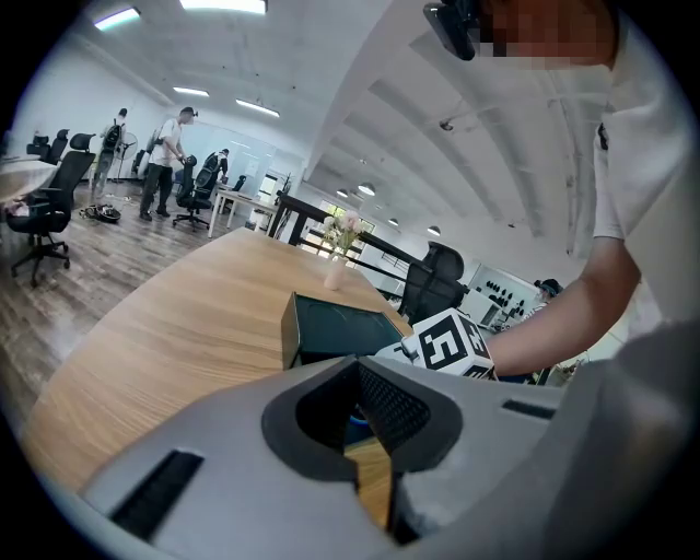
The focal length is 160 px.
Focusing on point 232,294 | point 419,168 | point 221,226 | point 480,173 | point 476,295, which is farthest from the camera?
point 419,168

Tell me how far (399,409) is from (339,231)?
57.1cm

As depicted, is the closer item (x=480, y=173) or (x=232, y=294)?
(x=232, y=294)

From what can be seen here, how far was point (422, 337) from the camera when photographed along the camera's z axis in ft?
0.602

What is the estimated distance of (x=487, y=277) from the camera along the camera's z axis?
219.55 inches

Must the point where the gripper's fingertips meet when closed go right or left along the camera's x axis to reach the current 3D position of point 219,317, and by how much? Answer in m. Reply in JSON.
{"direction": "left", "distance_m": 0.256}

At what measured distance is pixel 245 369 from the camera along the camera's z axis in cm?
20.2

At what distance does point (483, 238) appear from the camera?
498.8 centimetres

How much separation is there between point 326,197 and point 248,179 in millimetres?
2739

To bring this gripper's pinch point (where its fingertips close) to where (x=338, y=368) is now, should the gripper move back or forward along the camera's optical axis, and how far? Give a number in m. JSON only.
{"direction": "back", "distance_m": 0.020}

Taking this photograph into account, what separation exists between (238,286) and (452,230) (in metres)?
7.042

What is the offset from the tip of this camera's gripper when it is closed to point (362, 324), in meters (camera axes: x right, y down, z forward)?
(0.015, 0.049, 0.238)

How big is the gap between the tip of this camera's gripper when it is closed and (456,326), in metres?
0.109

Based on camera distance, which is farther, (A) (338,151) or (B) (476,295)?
(A) (338,151)

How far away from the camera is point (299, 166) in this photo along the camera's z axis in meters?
4.527

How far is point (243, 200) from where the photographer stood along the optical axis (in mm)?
2005

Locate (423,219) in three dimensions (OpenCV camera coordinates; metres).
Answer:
(2.728, -2.205, 5.824)

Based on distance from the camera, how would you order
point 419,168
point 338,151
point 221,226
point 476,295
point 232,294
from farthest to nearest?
point 338,151 → point 419,168 → point 221,226 → point 476,295 → point 232,294

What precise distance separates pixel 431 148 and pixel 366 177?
2.684 metres

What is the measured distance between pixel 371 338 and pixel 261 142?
6.003 metres

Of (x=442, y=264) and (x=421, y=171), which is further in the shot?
(x=421, y=171)

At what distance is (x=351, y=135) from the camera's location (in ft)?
12.780

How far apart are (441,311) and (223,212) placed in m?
5.339

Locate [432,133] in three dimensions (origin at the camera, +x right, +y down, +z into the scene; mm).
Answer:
(1726, -3080, 2678)

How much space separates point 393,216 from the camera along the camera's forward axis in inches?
236.00

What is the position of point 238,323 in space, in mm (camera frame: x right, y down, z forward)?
(-214, 88, 272)

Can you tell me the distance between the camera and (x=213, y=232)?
234.8 cm
